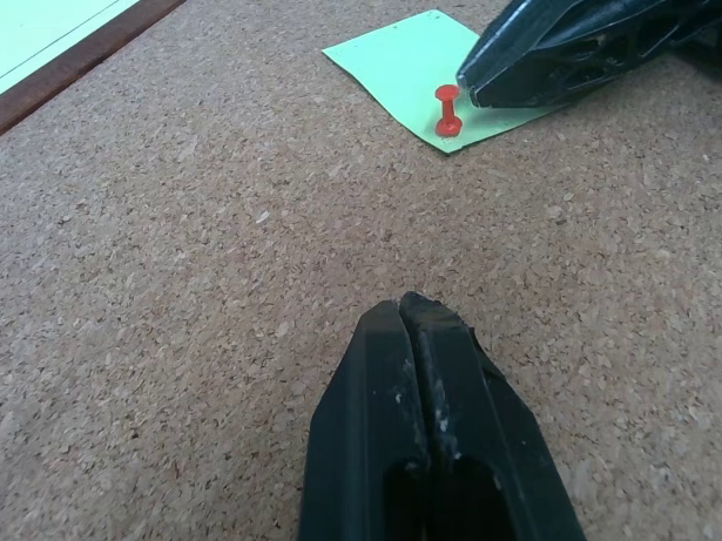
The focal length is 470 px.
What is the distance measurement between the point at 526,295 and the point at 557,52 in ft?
0.219

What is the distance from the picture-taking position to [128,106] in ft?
0.537

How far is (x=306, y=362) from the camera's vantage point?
0.101 meters

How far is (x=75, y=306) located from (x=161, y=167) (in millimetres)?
51

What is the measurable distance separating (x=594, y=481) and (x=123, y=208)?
0.135 m

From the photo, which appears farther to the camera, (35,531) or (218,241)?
(218,241)

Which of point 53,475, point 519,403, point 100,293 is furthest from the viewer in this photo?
point 100,293

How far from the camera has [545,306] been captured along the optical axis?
0.340 feet

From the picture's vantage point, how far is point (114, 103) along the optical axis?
16.5 centimetres

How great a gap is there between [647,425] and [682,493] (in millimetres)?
12

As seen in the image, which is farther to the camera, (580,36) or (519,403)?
(580,36)

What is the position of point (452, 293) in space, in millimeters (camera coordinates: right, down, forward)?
(21, 6, 108)

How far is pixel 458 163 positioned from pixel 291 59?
82 mm

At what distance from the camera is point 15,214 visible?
13.6cm

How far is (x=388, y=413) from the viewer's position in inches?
2.48

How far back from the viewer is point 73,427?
0.097 metres

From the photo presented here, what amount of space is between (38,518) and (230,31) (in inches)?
6.98

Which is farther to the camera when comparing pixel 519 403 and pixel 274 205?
pixel 274 205

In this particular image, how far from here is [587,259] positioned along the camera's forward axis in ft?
0.361

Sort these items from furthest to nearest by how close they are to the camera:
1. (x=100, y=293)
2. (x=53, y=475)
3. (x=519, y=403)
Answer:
(x=100, y=293)
(x=53, y=475)
(x=519, y=403)

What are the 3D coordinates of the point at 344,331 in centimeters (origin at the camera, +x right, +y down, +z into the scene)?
(-0.4, 1.4, 10.5)

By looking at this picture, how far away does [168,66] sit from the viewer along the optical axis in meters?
0.177

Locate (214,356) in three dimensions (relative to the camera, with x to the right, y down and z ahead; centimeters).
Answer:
(-3.3, 1.9, 10.4)
